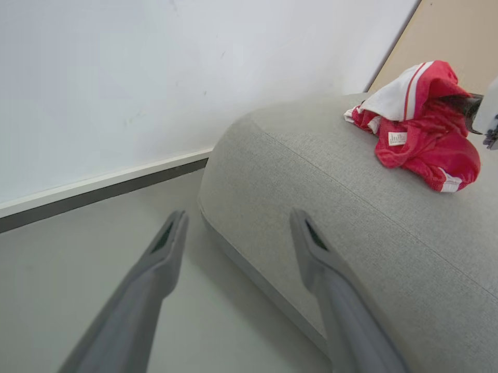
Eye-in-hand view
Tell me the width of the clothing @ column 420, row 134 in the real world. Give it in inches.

5.2 in

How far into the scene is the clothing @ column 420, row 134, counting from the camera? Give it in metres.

0.363 m

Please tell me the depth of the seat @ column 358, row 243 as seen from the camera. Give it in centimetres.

32.9 cm

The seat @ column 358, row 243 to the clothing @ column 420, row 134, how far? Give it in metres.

0.192 m

